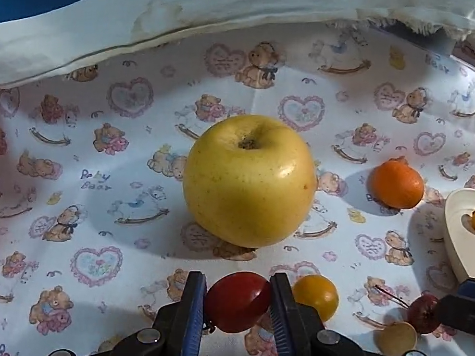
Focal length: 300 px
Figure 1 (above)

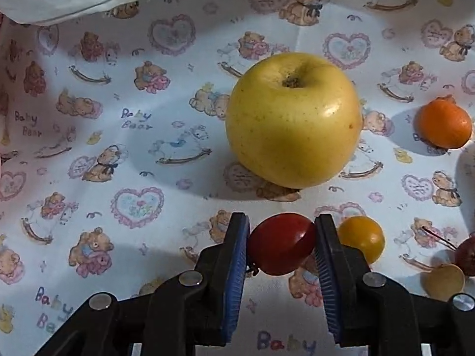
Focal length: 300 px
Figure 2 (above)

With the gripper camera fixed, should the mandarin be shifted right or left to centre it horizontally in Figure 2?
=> Left.
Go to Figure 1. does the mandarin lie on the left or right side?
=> Right.
